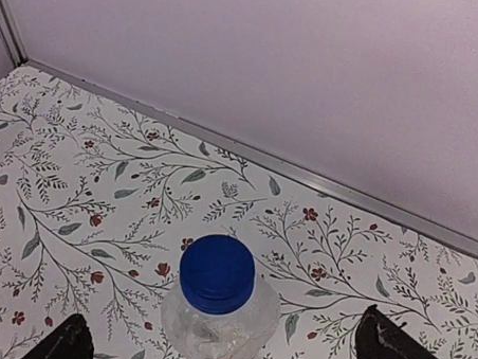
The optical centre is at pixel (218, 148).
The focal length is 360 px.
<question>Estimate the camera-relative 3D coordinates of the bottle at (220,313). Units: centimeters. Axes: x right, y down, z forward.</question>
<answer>(0.1, 6.7, 13.6)</answer>
